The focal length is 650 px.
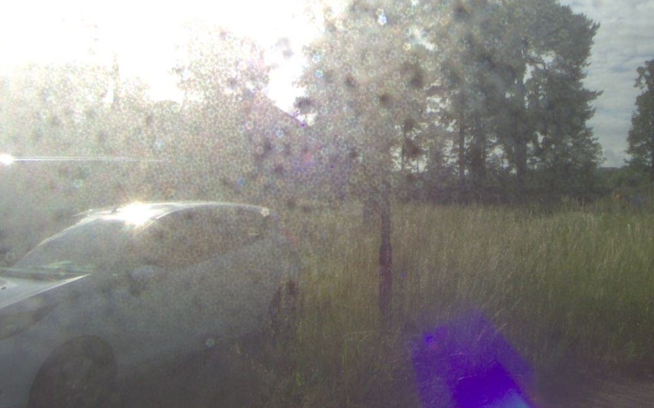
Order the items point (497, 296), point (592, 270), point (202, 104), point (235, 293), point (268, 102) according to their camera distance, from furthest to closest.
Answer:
point (202, 104)
point (268, 102)
point (592, 270)
point (235, 293)
point (497, 296)

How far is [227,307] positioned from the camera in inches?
231

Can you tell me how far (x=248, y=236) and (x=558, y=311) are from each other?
322cm

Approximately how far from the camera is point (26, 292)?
4641mm

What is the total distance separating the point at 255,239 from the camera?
6.45 meters

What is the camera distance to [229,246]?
6.13m

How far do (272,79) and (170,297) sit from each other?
196 ft

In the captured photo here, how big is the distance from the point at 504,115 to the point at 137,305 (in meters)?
53.4

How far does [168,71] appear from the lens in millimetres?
68155

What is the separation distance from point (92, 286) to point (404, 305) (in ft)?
7.49

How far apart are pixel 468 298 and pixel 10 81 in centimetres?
7060

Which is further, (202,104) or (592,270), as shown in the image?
(202,104)

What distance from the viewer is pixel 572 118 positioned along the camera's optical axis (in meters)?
43.5

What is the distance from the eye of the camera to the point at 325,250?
11262 mm

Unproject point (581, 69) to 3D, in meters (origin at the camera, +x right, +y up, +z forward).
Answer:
(17.98, 9.10, 44.85)

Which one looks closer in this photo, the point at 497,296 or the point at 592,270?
the point at 497,296

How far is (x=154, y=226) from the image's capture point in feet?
17.8

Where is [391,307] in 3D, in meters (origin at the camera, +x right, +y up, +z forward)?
(0.51, -0.78, 5.10)

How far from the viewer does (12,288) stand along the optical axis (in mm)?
4656

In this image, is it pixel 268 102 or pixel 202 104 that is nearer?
pixel 268 102

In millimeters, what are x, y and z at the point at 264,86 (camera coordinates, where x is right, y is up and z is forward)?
(-6068, 11053, 63243)

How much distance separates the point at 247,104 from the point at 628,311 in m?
57.2

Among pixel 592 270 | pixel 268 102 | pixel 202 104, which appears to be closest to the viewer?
pixel 592 270
